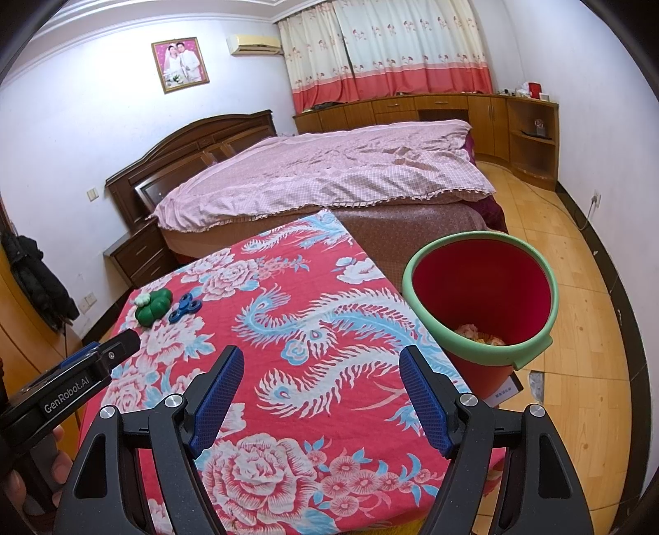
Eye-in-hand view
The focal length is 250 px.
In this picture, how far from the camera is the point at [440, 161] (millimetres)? around 721 millimetres
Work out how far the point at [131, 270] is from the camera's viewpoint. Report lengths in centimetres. around 137.8 centimetres
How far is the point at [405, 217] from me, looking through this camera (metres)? around 0.703 metres
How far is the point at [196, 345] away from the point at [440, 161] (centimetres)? around 85.7 centimetres
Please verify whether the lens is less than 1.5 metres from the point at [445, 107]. no
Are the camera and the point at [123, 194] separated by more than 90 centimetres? yes
